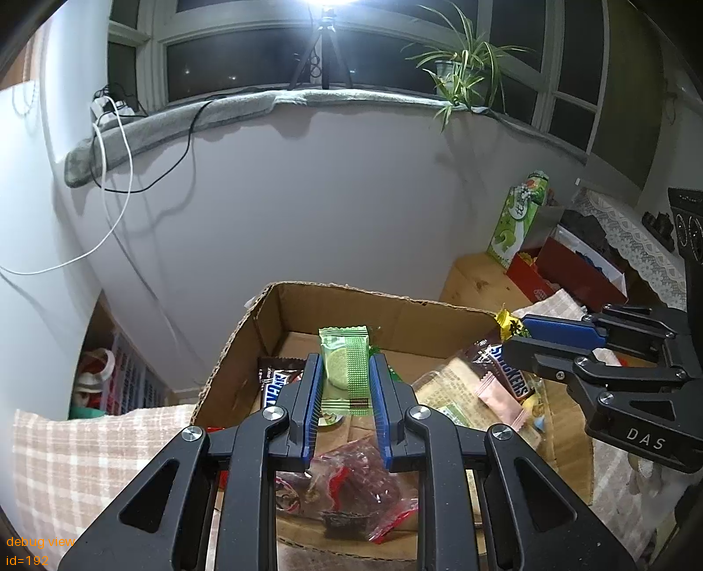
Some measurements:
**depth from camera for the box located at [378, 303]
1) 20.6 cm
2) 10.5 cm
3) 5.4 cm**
1

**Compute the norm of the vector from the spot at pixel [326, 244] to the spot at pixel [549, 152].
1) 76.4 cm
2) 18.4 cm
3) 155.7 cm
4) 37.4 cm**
1

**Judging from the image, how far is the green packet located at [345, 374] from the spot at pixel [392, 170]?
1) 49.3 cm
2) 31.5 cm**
1

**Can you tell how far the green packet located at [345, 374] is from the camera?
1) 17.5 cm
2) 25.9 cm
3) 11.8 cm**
3

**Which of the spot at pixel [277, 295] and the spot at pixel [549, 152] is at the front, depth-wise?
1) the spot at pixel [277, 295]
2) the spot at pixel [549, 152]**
1

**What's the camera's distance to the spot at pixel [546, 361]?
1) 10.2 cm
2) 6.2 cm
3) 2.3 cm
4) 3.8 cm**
1

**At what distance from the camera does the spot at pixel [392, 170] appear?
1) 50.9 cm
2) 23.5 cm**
1

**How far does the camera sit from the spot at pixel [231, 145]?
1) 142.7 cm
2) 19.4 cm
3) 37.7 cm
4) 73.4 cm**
3

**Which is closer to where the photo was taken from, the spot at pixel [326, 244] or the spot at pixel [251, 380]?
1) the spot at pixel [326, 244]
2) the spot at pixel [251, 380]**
2

